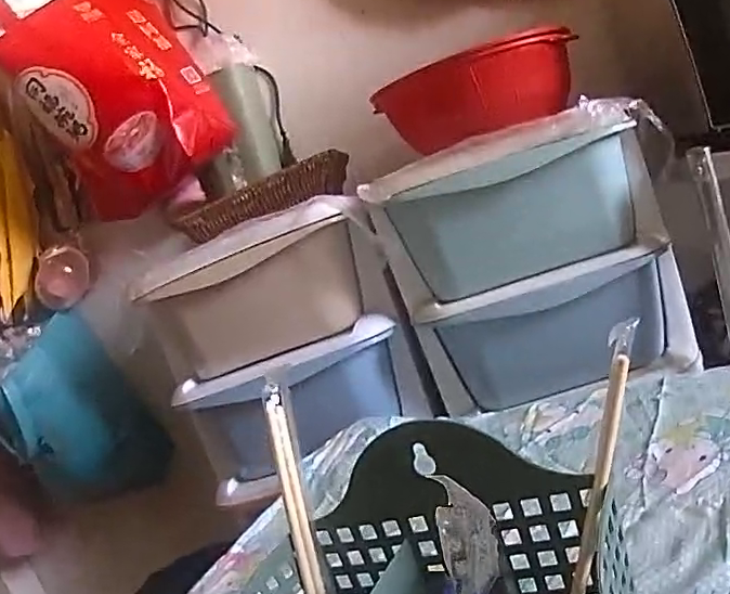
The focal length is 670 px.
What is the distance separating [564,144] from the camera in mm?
726

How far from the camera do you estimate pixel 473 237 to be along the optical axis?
0.787 metres

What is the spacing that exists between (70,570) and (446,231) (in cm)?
120.5

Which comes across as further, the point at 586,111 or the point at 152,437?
the point at 152,437

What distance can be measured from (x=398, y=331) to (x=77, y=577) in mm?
1054

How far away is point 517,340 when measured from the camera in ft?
2.659

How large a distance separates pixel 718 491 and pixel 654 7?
647mm

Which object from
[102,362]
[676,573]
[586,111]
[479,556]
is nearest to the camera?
[479,556]

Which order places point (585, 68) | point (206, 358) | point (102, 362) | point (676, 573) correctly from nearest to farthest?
point (676, 573)
point (206, 358)
point (585, 68)
point (102, 362)

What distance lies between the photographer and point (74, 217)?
48.10 inches

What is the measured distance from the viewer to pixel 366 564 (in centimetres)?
33.4

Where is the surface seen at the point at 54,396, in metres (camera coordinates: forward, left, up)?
(1.064, 0.544, -0.147)

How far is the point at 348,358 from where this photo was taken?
86.3cm

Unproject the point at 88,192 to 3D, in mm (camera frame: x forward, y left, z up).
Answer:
(1090, 483, 198)

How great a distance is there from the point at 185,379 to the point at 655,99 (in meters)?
0.807

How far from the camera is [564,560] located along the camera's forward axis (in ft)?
0.931

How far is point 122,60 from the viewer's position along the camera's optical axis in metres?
0.952

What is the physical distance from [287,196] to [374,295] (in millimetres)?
180

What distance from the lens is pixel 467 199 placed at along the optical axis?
76.9 cm

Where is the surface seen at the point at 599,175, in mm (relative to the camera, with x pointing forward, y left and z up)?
(747, -270, 152)

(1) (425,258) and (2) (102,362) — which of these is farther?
(2) (102,362)

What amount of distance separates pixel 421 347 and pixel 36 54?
75.1cm

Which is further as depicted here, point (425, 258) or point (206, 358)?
point (206, 358)
